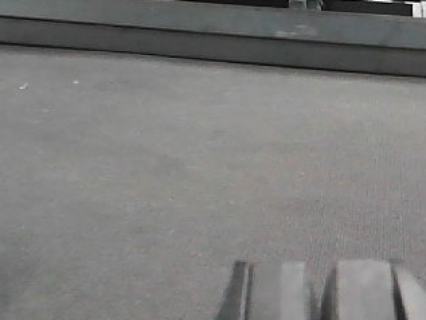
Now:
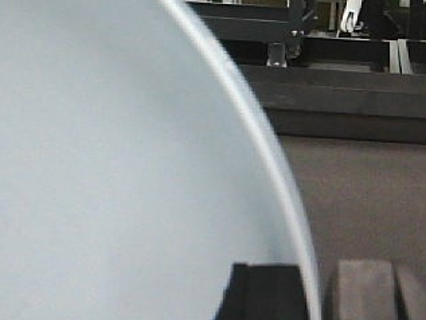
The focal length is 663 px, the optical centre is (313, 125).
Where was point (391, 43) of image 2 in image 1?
[414, 5]
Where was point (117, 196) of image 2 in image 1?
out of view
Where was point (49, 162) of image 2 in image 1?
out of view
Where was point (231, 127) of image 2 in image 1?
moved
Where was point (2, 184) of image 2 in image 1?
out of view
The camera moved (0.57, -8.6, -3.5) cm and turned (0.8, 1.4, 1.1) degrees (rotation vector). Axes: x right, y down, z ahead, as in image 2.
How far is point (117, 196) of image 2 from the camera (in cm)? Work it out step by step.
Match in image 1: out of view, so can't triangulate
Depth: about 16.0 cm
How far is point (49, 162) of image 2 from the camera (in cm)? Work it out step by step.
Match in image 1: out of view, so can't triangulate
Depth: about 16.4 cm
